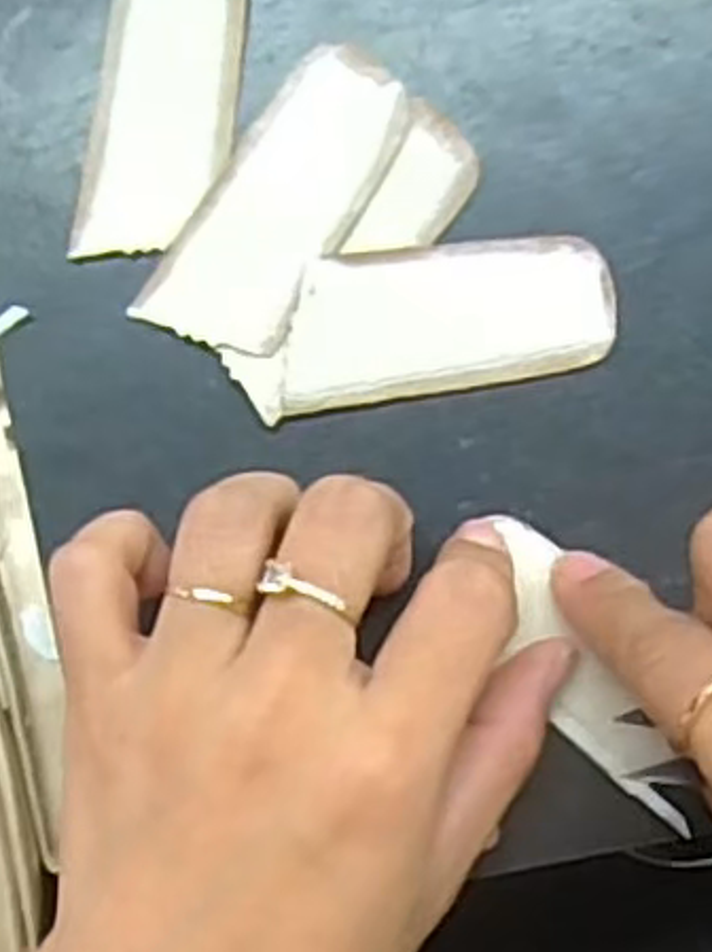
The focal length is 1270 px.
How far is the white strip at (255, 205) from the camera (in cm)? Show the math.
Opposite edges: (375, 63), (190, 341)
Actual size ~ 7.3 cm
Size in the image = sqrt((375 - 190)**2 + (341 - 63)**2) = 334 px
Depth = focal length * actual size / size in the image = 1270 * 7.3 / 334 = 27.8 cm
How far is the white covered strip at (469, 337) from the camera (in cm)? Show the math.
Opposite edges: (283, 348), (616, 295)
Actual size ~ 7.3 cm
Size in the image = sqrt((616 - 283)**2 + (348 - 295)**2) = 337 px
Depth = focal length * actual size / size in the image = 1270 * 7.3 / 337 = 27.5 cm
